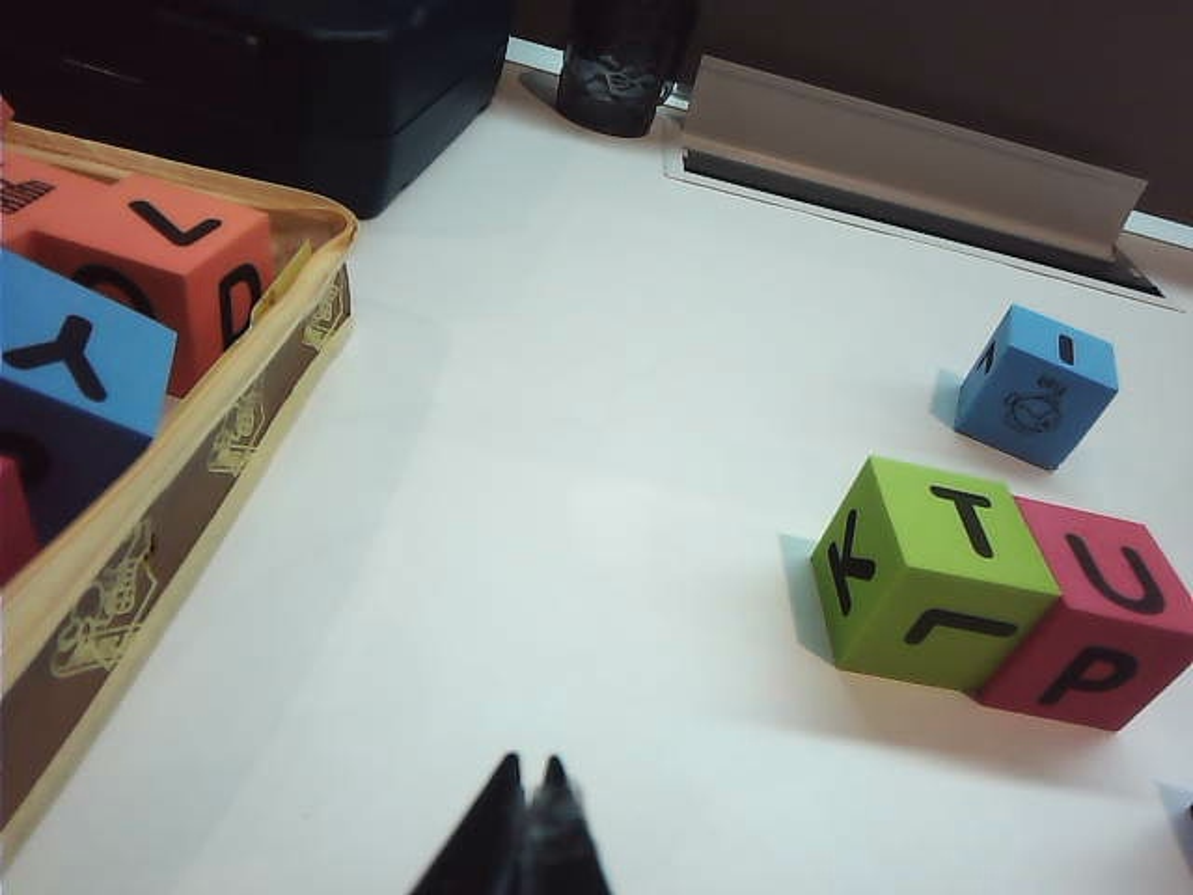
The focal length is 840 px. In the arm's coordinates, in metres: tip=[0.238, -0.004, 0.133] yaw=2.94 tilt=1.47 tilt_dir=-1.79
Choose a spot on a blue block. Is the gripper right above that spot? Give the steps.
Blue block: pixel (1041, 383)
Spot straight below the gripper: below the image
Error right in the image ≈ 0.217 m
Error up in the image ≈ 0.275 m
Image right, in the arm's axes = (cos(yaw), sin(yaw)) = (cos(2.94), sin(2.94)) = (-0.980, 0.200)
Image up, in the arm's axes = (-sin(yaw), cos(yaw)) = (-0.200, -0.980)
Move = error right × image right + error up × image up = 0.217 × (-0.980, 0.200) + 0.275 × (-0.200, -0.980) = (-0.268, -0.226) m
Goal = tip + move = (0.238, -0.004) + (-0.268, -0.226) = (-0.030, -0.230) m
Distance to move = √((-0.268)² + (-0.226)²) = 0.351 m
Lined up (within 0.02 m)? 0.351 ≥ 0.02, so no
